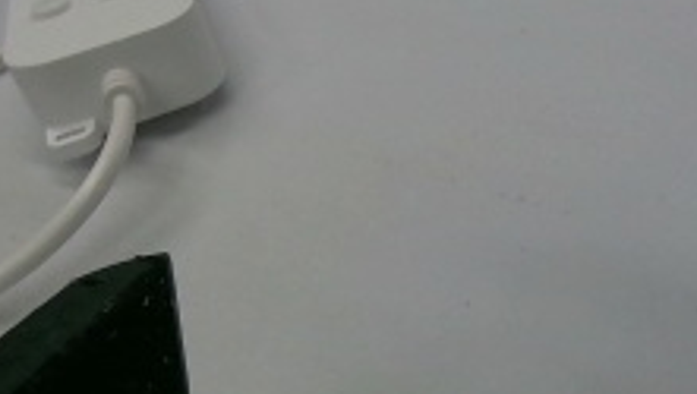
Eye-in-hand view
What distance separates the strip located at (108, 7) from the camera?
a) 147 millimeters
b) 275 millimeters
b) 275 millimeters
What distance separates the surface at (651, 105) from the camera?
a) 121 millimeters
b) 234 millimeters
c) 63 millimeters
b) 234 millimeters
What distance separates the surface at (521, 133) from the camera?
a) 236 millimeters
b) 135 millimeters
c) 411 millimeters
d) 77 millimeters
a) 236 millimeters
